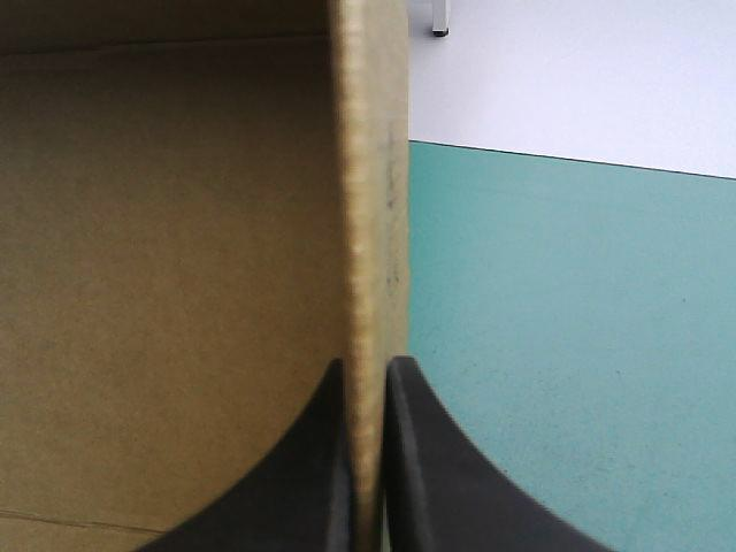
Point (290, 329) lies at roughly 7.6 in from the camera.
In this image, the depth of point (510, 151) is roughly 22.7 in.
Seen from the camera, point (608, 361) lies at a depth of 17.6 in.
